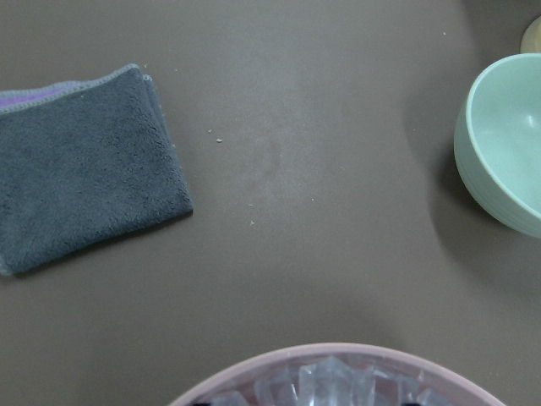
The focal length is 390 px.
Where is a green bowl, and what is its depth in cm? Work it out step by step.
Pixel: (499, 123)
Endpoints: (497, 61), (497, 219)
Apparent size = 219 - 61 = 158 px
True size ~ 10.7 cm
Distance from the camera = focal length * true size / apparent size = 390 * 10.7 / 158 = 26.4 cm
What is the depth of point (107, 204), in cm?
25.2
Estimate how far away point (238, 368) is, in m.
0.158
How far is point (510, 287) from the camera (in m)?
0.265
